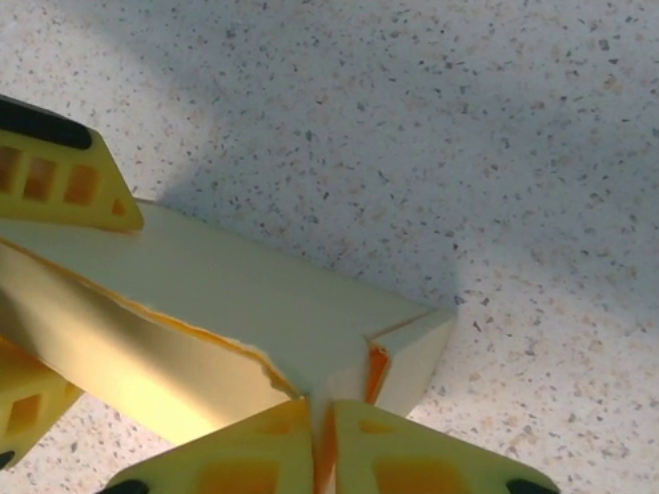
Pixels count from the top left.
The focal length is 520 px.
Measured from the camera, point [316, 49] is 24 centimeters away.
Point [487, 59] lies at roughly 21 centimeters from the camera.
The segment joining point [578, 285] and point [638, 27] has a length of 10 centimeters.
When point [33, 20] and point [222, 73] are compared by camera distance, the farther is point [33, 20].
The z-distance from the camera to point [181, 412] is 10 centimeters.
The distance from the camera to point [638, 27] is 20 centimeters.
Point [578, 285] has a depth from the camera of 19 centimeters.
